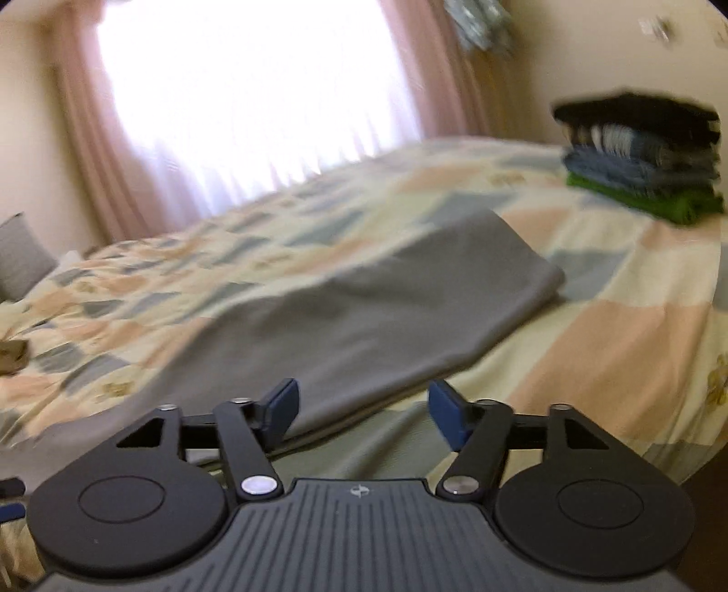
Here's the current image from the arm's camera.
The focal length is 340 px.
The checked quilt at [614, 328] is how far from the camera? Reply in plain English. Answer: The distance from the camera to the checked quilt at [614, 328] is 0.19 m.
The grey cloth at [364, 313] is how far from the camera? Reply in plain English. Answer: The distance from the camera to the grey cloth at [364, 313] is 0.31 m.
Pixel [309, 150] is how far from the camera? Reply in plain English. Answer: The distance from the camera to pixel [309, 150] is 1.88 m.
